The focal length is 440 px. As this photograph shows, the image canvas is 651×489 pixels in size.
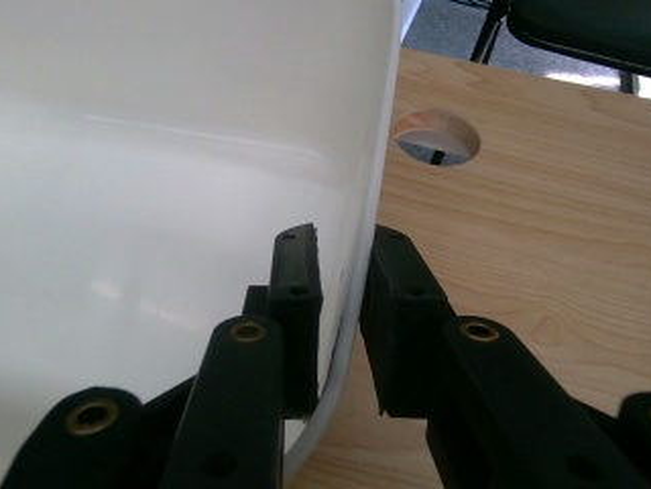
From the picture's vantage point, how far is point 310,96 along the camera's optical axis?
0.214m

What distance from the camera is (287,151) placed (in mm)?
234

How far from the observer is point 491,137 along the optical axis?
260 millimetres

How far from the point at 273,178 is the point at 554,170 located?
15.2cm

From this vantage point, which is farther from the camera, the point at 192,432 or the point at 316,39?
the point at 316,39

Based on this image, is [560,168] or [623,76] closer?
[560,168]

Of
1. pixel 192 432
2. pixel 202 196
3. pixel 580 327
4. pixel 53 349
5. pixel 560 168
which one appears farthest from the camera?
pixel 560 168

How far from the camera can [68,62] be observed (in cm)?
22.3

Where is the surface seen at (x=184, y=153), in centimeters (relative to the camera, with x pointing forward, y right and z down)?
(23.2, -7.6, -4.9)

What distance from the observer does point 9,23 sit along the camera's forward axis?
0.216 metres

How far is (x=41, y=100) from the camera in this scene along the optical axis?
0.788 ft

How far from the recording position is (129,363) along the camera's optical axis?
16.6cm

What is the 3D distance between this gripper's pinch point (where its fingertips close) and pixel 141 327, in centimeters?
10.1

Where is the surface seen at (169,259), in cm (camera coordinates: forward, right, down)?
(19.3, -7.0, 0.7)

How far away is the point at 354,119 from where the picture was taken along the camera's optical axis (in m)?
0.210

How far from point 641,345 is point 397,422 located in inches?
4.30

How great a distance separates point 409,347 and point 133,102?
8.59 inches

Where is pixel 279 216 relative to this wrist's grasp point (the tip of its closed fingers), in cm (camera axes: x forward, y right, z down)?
(9.9, -2.3, -2.0)

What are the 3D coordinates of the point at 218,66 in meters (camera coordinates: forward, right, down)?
(0.213, -0.052, -0.087)

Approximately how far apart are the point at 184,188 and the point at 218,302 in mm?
68

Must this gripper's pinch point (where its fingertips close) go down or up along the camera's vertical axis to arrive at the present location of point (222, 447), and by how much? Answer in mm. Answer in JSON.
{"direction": "down", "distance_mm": 17}

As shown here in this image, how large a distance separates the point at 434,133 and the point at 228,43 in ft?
0.450

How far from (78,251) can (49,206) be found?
34mm

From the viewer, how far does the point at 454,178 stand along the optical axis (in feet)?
0.785

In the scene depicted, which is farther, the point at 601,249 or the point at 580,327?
the point at 601,249

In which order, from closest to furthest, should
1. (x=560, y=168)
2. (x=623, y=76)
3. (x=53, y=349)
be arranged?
1. (x=53, y=349)
2. (x=560, y=168)
3. (x=623, y=76)

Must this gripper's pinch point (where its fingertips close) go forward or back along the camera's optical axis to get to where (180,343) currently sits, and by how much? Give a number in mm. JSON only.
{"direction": "forward", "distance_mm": 59}
